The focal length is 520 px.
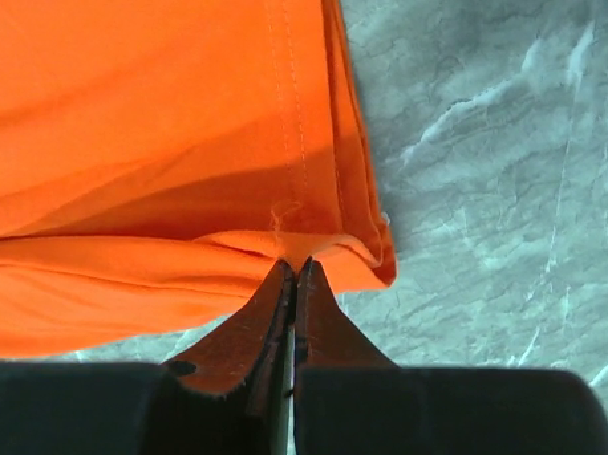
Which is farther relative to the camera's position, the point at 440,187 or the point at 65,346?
the point at 65,346

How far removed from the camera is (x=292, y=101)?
17.8 cm

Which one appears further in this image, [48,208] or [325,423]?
[48,208]

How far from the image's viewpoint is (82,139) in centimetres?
19.4

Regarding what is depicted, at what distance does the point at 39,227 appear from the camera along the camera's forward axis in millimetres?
213

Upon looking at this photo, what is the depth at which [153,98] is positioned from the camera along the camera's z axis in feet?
0.60

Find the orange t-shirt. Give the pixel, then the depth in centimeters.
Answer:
(82,65), 17.7 centimeters

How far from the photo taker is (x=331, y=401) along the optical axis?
3.3cm

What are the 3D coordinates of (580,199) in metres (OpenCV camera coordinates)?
(0.110, -0.011, 0.203)

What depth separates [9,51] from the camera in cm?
17.7

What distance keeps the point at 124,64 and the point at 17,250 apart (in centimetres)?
9.4

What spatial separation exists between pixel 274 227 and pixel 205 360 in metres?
0.12

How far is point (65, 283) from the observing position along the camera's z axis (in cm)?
21.7

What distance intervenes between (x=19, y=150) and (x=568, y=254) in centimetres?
22.6

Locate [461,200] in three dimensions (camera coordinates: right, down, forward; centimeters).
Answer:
(6.3, -1.1, 20.8)

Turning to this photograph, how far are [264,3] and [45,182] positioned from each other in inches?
4.42

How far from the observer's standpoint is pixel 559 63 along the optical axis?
0.17 m
